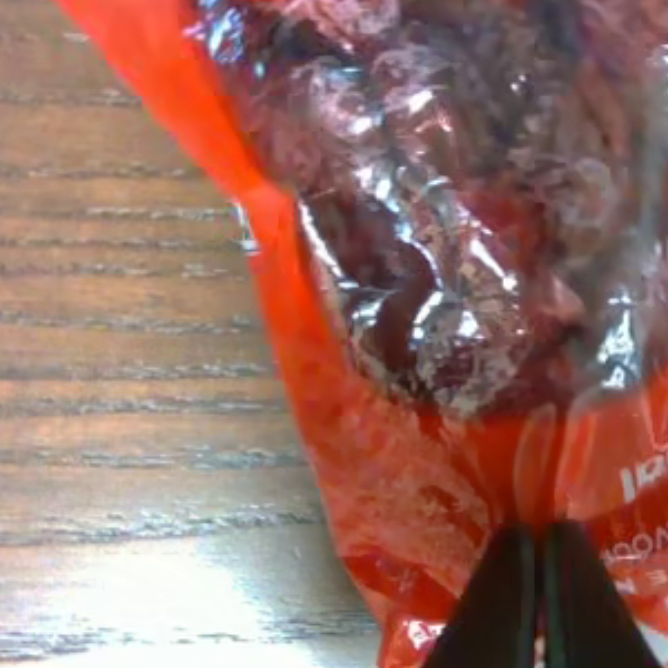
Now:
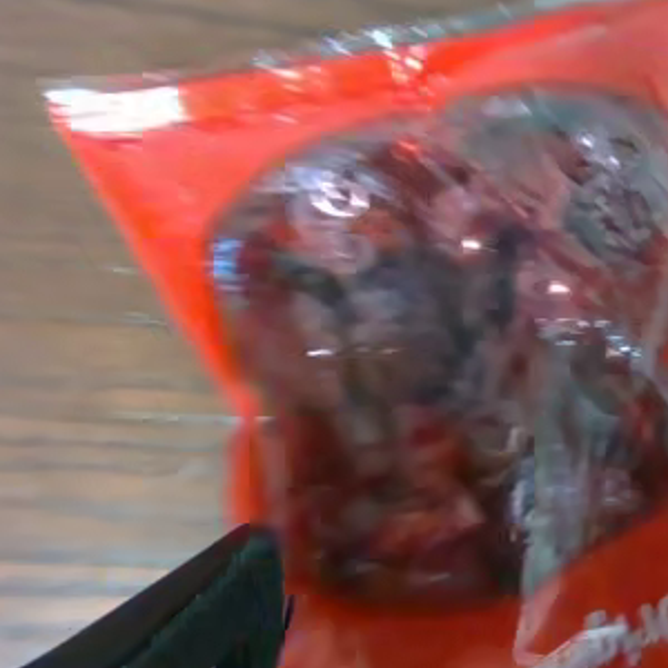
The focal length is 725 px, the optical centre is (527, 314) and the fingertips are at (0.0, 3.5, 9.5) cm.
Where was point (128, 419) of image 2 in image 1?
[107, 213]
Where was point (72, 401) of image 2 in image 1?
[37, 194]
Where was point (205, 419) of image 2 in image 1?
[203, 211]
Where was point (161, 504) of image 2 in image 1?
[162, 310]
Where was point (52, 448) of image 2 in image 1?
[21, 250]
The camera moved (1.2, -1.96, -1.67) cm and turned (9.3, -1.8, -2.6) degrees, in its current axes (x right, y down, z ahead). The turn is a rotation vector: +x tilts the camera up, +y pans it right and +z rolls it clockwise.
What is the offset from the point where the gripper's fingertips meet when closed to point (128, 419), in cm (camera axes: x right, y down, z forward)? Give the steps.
In image 1: (107, 213)
Lens distortion: small
With the camera's turn undone = (107, 213) rotated by (-9.3, 1.8, 2.6) degrees = (144, 314)
Shift in y = 314 - 419 = -105 px
Pixels from centre = 314 - 314 = 0 px
Depth = (focal length · move down - pixels from centre · move ahead) / shift = (725 · (-1.96) - 0 · (-1.67)) / (-105) = (-1421 - 0) / (-105) = -1421 / (-105) = 13.5 cm
Right of the camera = (x - centre x) · depth / focal length = (128 - 527) · 13.5 / 725 = -7.4 cm
Down from the camera = (y - centre y) · depth / focal length = (419 - 314) · 13.5 / 725 = 2.0 cm
From the fingertips = (right, down, depth) - fingertips = (-7.4, 2.0, 13.5) - (0.0, 3.5, 9.5) = (-7.4, -1.5, 4.0) cm
Is that point where the fingertips would close? no
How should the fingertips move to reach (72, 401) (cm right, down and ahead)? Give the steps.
In image 1: (37, 194)
Lens distortion: small
With the camera's turn undone = (37, 194) rotated by (-9.3, 1.8, 2.6) degrees = (80, 293)
Shift in y = 293 - 401 = -108 px
Pixels from centre = 293 - 314 = -21 px
Depth = (focal length · move down - pixels from centre · move ahead) / shift = (725 · (-1.96) - (-21) · (-1.67)) / (-108) = (-1421 - 35.07) / (-108) = -1456.07 / (-108) = 13.5 cm
Right of the camera = (x - centre x) · depth / focal length = (72 - 527) · 13.5 / 725 = -8.5 cm
Down from the camera = (y - centre y) · depth / focal length = (401 - 314) · 13.5 / 725 = 1.6 cm
From the fingertips = (right, down, depth) - fingertips = (-8.5, 1.6, 13.5) - (0.0, 3.5, 9.5) = (-8.5, -1.9, 4.0) cm
Is that point where the fingertips would close? no
